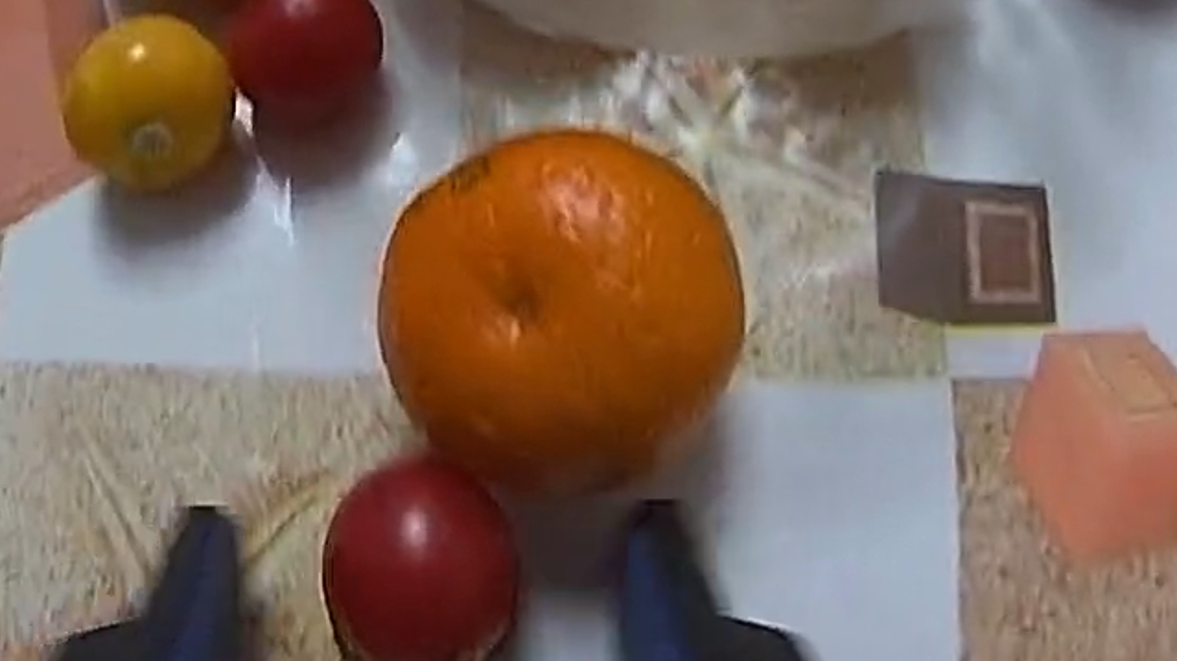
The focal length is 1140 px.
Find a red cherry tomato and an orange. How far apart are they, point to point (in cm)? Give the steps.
Red cherry tomato: pixel (415, 571), depth: about 11.1 cm
Orange: pixel (559, 288), depth: about 10.7 cm
Difference in the image plane: about 3.2 cm
Depth difference = 11.1 - 10.7 = 0.4 cm
Total distance = sqrt(difference in the image plane^2 + depth difference^2) = sqrt(3.2^2 + 0.4^2) = 3.2 cm
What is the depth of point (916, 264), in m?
0.135
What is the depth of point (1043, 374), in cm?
12.8
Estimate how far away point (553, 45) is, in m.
0.152
